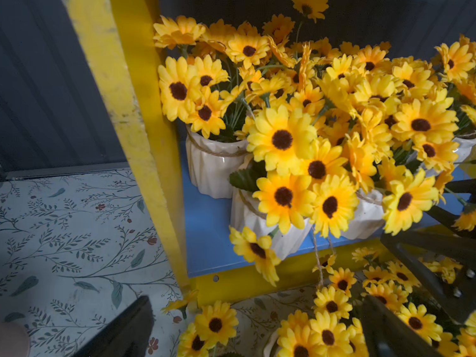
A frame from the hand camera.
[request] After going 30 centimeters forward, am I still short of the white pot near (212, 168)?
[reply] Nope
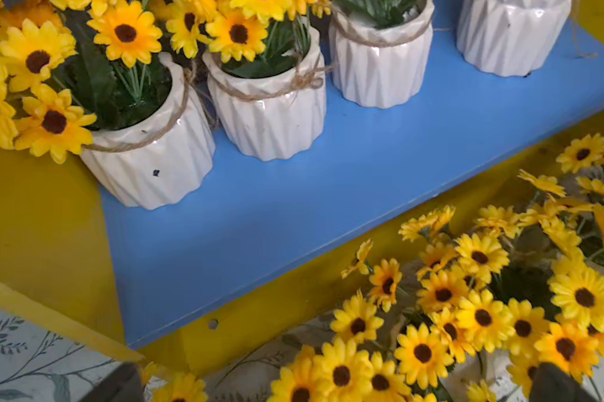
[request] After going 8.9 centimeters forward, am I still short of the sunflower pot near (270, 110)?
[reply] Yep
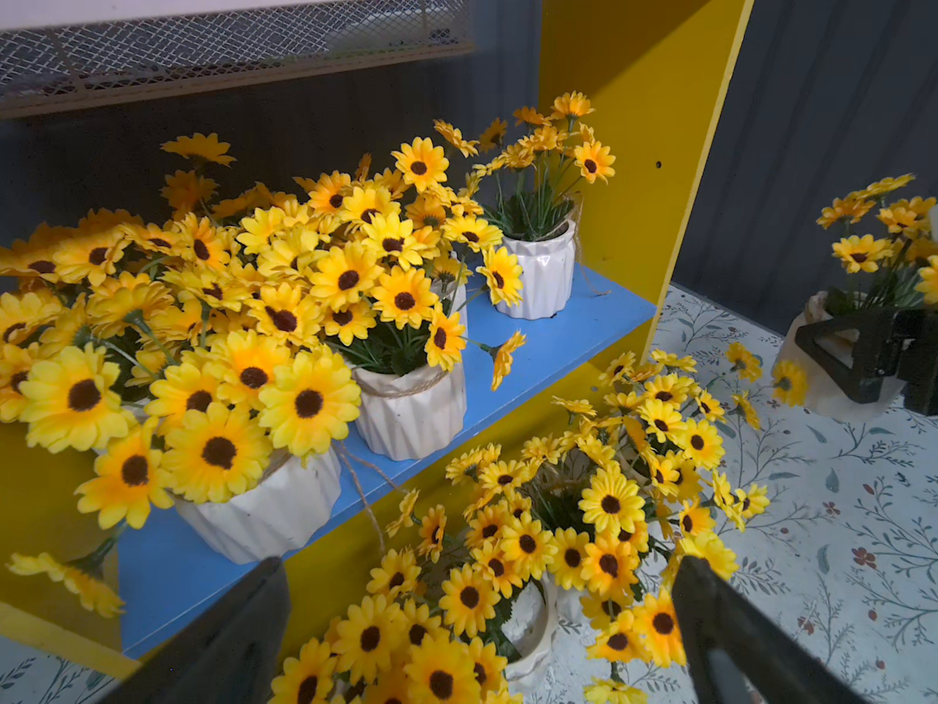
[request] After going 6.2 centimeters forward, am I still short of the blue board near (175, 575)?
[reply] Yep
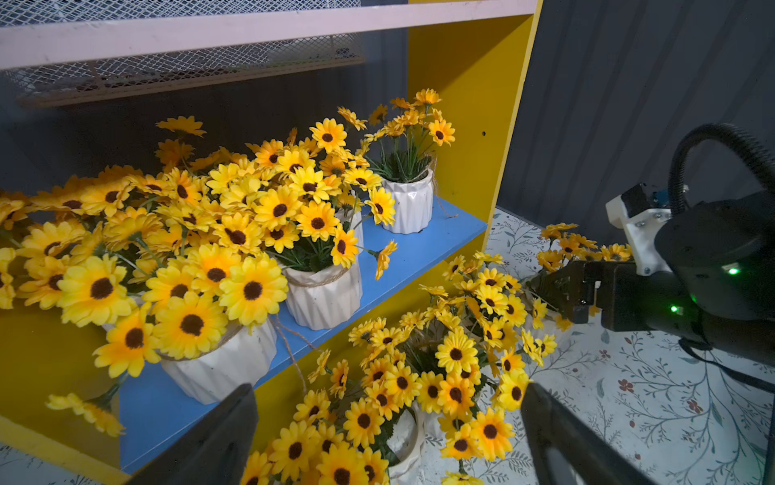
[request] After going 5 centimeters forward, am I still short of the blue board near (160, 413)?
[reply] Yep
